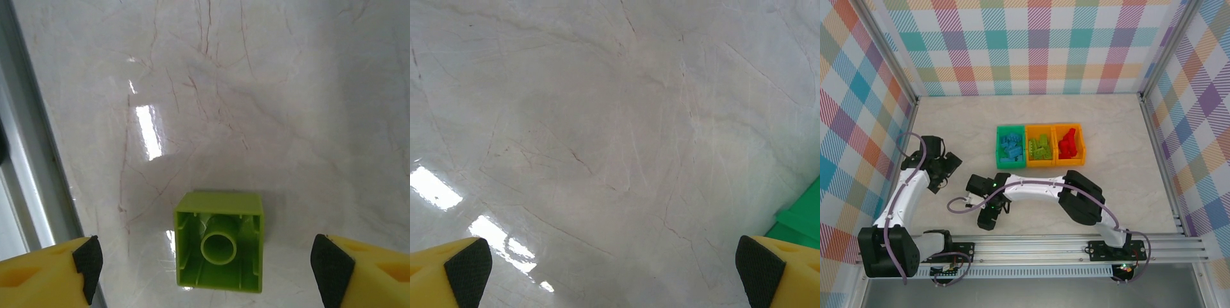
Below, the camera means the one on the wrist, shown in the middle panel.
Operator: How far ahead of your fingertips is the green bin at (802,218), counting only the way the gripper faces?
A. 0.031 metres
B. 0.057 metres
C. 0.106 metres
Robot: C
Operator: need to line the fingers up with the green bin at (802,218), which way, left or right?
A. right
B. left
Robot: A
